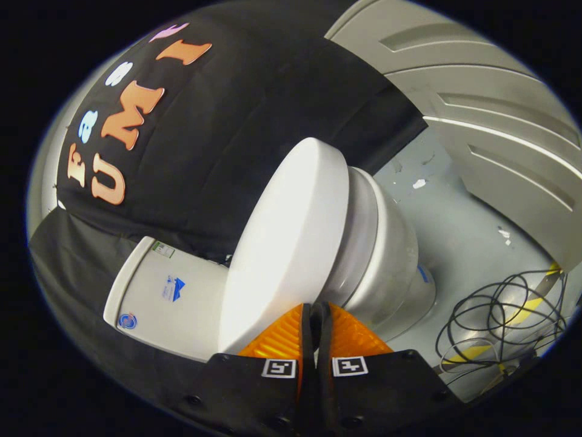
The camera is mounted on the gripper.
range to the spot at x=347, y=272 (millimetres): 142
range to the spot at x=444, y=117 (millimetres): 207
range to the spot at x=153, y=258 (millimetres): 481
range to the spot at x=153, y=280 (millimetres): 420
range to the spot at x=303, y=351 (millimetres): 79
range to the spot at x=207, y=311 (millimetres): 440
